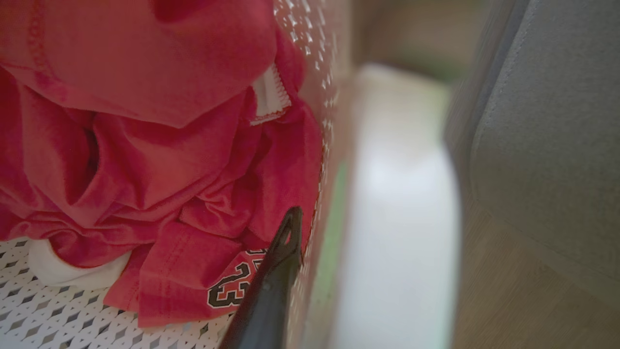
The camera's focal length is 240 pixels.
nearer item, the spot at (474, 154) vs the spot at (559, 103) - the spot at (559, 103)
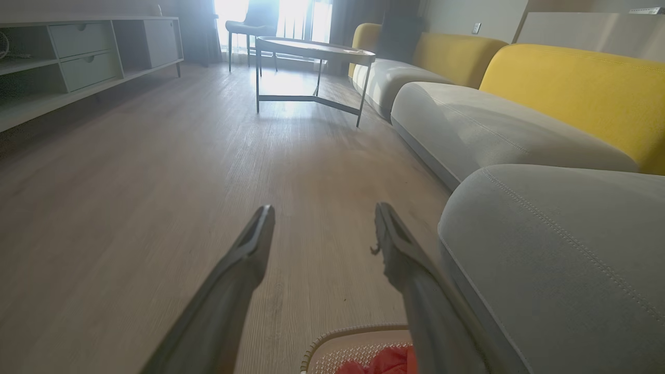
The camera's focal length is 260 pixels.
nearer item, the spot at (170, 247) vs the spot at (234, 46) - the spot at (170, 247)
